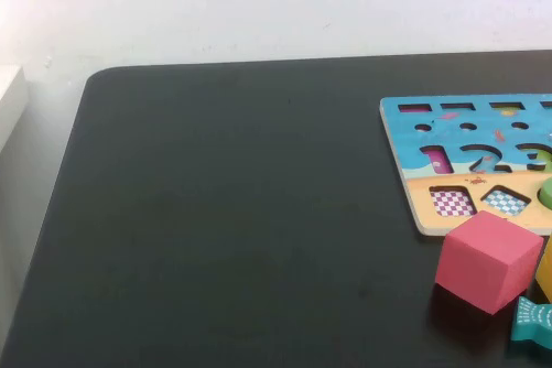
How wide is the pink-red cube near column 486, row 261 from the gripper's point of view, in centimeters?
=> I'd put it at 5.3 centimeters.
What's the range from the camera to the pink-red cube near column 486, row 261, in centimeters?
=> 36.5 centimeters or so.
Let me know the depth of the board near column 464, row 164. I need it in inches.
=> It's 19.2 inches away.
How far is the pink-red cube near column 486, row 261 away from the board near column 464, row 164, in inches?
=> Around 5.8 inches.
